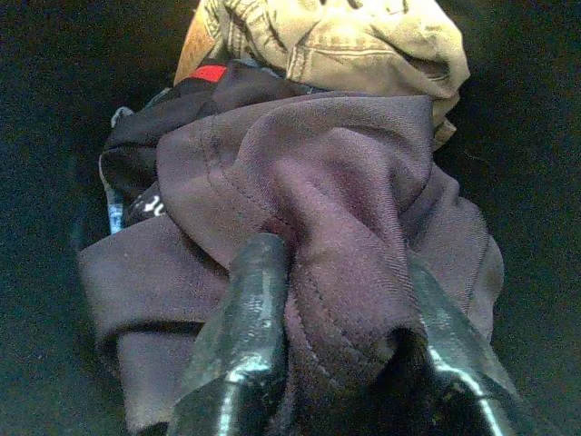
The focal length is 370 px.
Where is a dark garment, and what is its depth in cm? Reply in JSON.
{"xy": [331, 172], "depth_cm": 10.1}
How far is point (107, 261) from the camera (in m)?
0.124
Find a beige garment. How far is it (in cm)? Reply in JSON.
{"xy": [379, 47], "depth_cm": 21.2}
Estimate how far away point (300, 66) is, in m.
0.218
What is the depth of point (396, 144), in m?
0.109
